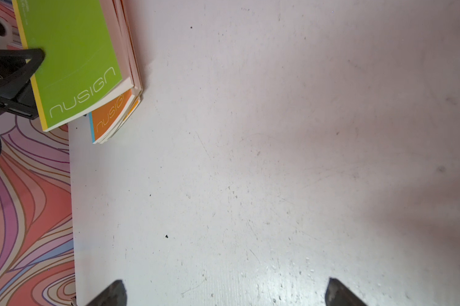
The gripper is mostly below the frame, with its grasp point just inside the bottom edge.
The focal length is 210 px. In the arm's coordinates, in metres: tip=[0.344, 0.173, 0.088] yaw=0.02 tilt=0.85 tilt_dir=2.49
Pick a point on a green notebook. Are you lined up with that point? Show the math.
Green notebook: pixel (80, 78)
Going straight down, the gripper lands at: (298, 250)
Offset right in the picture ≈ -0.277 m
Offset up in the picture ≈ 0.177 m
Picture right, in the arm's axes = (cos(yaw), sin(yaw)) = (cos(0.02), sin(0.02)) = (1.000, 0.020)
Picture up, in the arm's axes = (-sin(yaw), cos(yaw)) = (-0.020, 1.000)
Move = offset right · picture right + offset up · picture up = -0.277 · (1.000, 0.020) + 0.177 · (-0.020, 1.000) = (-0.281, 0.171) m
New position = tip + move = (0.344, 0.173) + (-0.281, 0.171) = (0.063, 0.344) m
Distance to move = √((-0.281)² + 0.171²) = 0.329 m
Lined up (within 0.02 m)? 0.329 ≥ 0.02, so no
